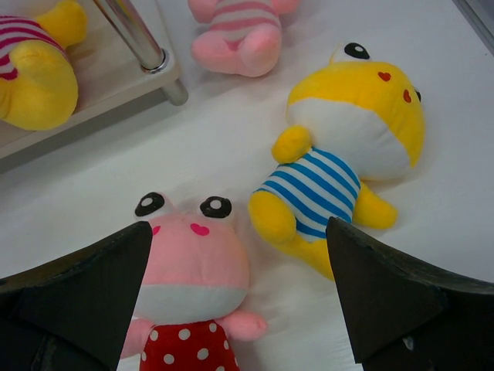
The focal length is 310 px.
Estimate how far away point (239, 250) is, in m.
0.25
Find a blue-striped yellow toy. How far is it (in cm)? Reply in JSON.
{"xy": [356, 131], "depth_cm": 23.0}
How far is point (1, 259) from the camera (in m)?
0.34
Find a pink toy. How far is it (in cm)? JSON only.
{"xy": [194, 287], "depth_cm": 21.3}
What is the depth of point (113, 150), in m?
0.36
